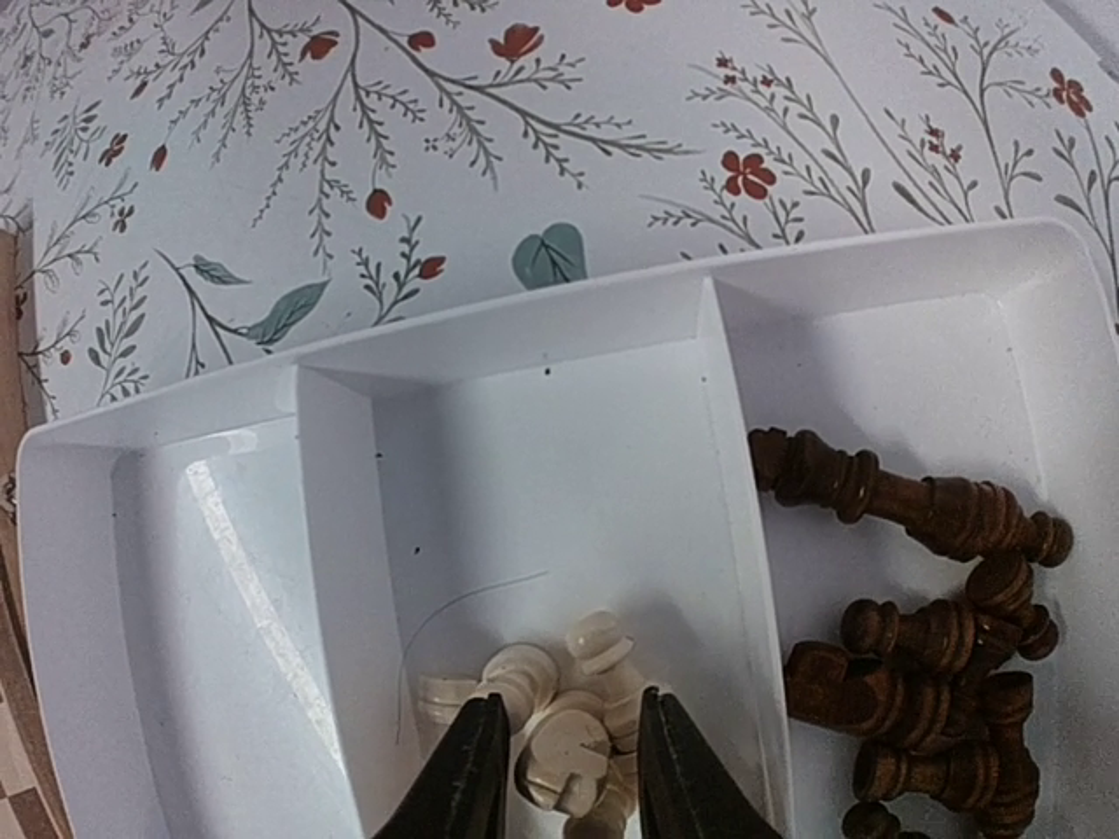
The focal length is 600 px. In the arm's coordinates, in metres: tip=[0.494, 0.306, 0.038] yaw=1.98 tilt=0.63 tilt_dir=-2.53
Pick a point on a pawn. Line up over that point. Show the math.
Pawn: pixel (521, 673)
Spot straight below the gripper: (570, 718)
Gap right in the image ≈ -0.012 m
Gap up in the image ≈ 0.004 m
Image right, in the arm's axes = (cos(yaw), sin(yaw)) = (cos(1.98), sin(1.98)) = (-0.398, 0.917)
Image up, in the arm's axes = (-sin(yaw), cos(yaw)) = (-0.917, -0.398)
Move = gap right × image right + gap up × image up = -0.012 × (-0.398, 0.917) + 0.004 × (-0.917, -0.398) = (0.001, -0.013) m
Target = tip + move = (0.494, 0.306) + (0.001, -0.013) = (0.495, 0.293) m
Distance to move = √(0.001² + (-0.013)²) = 0.013 m
Lined up already (within 0.02 m)? 0.013 < 0.02, so yes
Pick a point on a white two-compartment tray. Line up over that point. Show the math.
White two-compartment tray: pixel (282, 537)
Spot straight below the gripper: (570, 718)
Gap right in the image ≈ -0.076 m
Gap up in the image ≈ 0.031 m
Image right, in the arm's axes = (cos(yaw), sin(yaw)) = (cos(1.98), sin(1.98)) = (-0.398, 0.917)
Image up, in the arm's axes = (-sin(yaw), cos(yaw)) = (-0.917, -0.398)
Move = gap right × image right + gap up × image up = -0.076 × (-0.398, 0.917) + 0.031 × (-0.917, -0.398) = (0.002, -0.082) m
Target = tip + move = (0.494, 0.306) + (0.002, -0.082) = (0.496, 0.224) m
Distance to move = √(0.002² + (-0.082)²) = 0.082 m
Lined up already (within 0.02 m)? 0.082 ≥ 0.02, so no
